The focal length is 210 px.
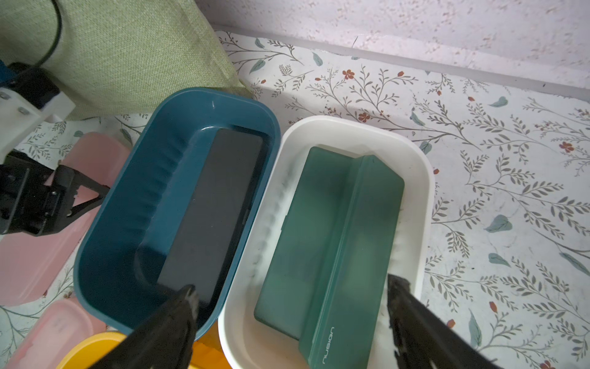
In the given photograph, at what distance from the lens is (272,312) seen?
0.21 meters

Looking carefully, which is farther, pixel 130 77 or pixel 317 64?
pixel 317 64

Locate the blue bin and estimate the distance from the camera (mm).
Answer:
[96, 239], 218 mm

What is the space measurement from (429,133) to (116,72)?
40.4cm

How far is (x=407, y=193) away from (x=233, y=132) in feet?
0.76

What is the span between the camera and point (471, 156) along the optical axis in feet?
0.92

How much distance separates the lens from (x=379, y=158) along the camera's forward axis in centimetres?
25.0

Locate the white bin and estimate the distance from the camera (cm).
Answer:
[424,191], 21.0 cm

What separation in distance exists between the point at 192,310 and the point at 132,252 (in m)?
0.22

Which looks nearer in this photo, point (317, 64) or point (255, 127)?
point (255, 127)

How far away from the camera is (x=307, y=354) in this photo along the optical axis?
0.588 ft

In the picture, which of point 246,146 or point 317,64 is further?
point 317,64

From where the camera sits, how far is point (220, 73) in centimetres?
27.0

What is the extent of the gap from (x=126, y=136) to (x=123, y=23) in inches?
7.27

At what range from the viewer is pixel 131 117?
34.1 cm

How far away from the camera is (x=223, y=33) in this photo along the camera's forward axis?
37.8cm

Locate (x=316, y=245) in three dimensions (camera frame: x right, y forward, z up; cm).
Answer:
(2.7, 23.4, -6.8)

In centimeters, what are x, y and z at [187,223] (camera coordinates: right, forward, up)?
(-12.6, 24.9, -4.8)

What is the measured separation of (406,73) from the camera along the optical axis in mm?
324
